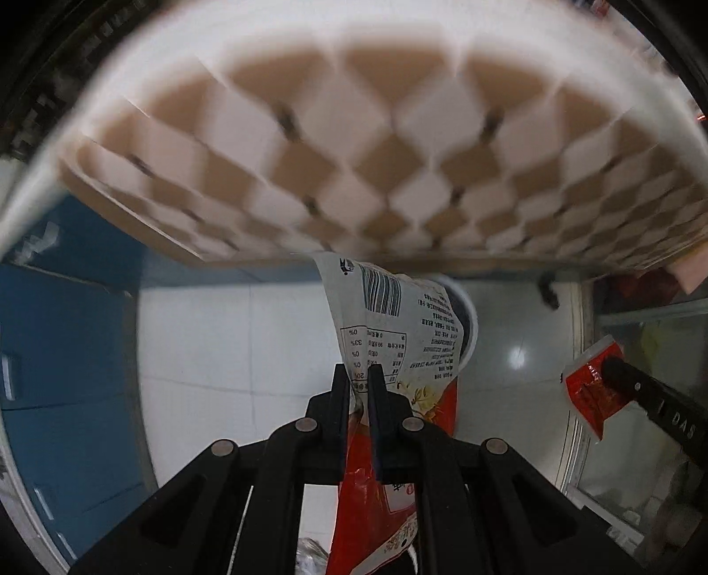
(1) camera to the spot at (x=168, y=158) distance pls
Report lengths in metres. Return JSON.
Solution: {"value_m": 0.152}
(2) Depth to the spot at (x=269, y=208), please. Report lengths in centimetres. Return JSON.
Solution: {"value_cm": 23.6}
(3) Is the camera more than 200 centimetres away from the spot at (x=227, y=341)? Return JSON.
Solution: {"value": false}
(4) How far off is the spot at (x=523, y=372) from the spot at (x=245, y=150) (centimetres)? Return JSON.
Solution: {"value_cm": 101.6}
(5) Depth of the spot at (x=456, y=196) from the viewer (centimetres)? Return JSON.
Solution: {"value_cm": 22.2}
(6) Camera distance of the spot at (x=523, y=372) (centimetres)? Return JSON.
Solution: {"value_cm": 82.8}
